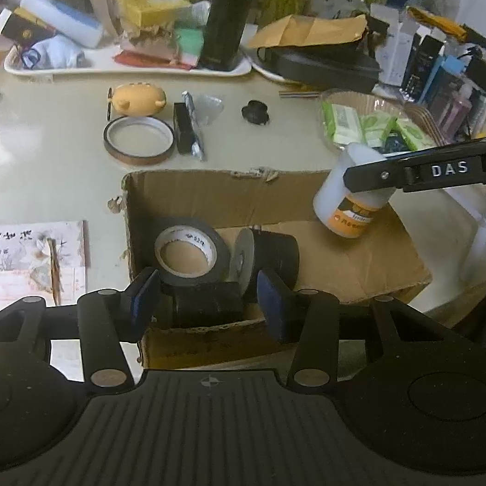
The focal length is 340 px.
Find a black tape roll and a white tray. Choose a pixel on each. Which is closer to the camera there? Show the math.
Black tape roll: pixel (192, 231), depth ≈ 29.8 cm
White tray: pixel (100, 58), depth ≈ 53.5 cm
Compare the depths: 29.8 < 53.5
Answer: black tape roll
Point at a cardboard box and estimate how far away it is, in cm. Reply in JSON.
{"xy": [382, 262], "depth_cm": 28.1}
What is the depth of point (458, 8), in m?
1.025
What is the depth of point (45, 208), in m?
0.311
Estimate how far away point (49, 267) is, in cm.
26.7
